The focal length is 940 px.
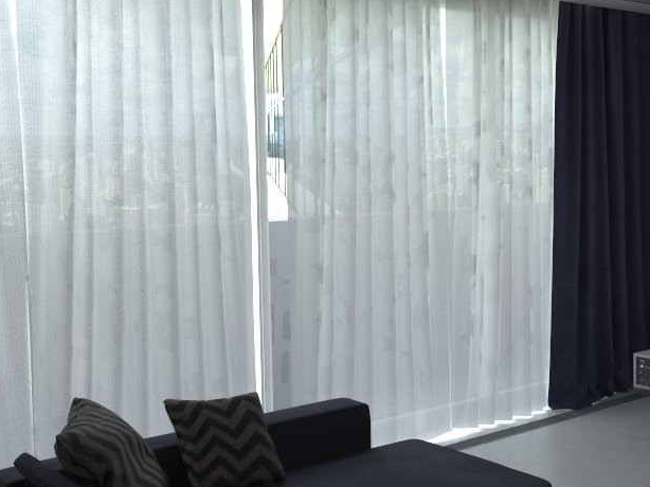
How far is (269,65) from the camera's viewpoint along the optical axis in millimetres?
4757

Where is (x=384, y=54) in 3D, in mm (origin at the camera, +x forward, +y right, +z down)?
(4902, 315, -995)

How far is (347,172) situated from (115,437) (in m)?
2.17

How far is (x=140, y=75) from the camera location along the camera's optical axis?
4.13 m

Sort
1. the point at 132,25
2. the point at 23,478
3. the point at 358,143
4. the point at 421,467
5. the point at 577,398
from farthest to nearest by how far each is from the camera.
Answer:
the point at 577,398 → the point at 358,143 → the point at 132,25 → the point at 421,467 → the point at 23,478

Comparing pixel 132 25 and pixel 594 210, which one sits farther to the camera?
pixel 594 210

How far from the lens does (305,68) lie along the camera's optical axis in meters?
4.67

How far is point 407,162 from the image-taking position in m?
5.05

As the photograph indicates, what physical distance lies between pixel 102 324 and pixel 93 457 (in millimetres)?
1261

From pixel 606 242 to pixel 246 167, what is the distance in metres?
2.76

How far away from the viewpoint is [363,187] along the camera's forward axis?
4.91 meters

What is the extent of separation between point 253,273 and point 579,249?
7.98 feet

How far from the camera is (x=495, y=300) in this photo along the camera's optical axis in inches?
218

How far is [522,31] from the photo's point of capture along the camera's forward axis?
18.3 feet

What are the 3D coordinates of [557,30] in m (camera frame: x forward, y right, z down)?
(5.75, 1.44, -1.32)

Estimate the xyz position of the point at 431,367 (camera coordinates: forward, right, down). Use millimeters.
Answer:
(5218, 592, 691)

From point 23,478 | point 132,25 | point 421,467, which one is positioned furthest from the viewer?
point 132,25

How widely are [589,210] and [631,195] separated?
48 cm

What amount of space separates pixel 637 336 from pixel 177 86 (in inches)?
149

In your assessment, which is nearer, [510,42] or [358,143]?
[358,143]

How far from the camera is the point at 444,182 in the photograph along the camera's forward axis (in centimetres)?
524

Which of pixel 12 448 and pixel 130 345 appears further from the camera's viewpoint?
pixel 130 345

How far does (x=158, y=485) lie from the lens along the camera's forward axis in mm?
3124
